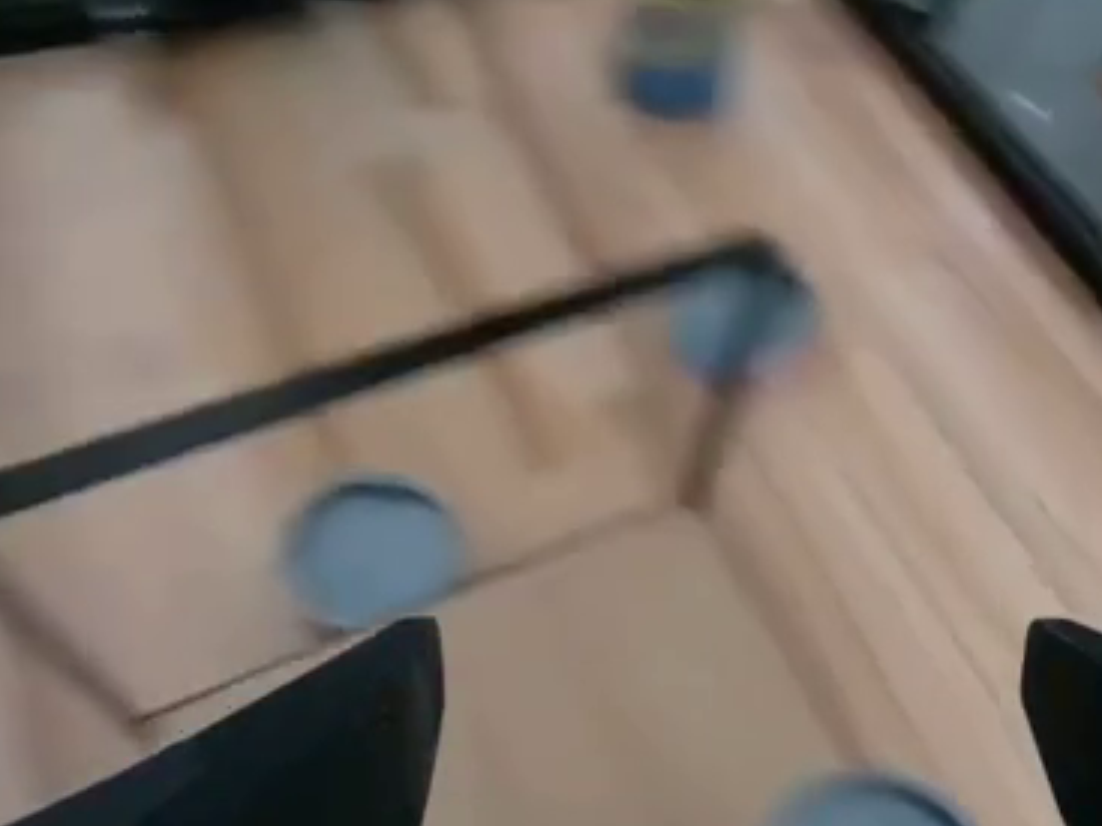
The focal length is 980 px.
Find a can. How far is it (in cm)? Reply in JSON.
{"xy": [686, 4], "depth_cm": 48.3}
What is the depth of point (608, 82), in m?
0.55
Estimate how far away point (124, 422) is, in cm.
40.3
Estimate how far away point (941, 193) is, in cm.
54.3
